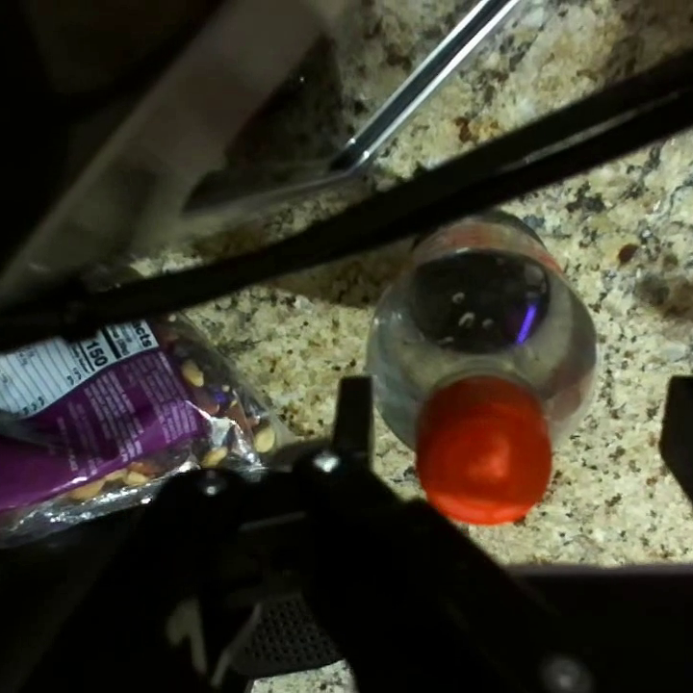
Q1. To grasp the red cap @ (483, 449), what opening width is needed?
A1. 28 mm

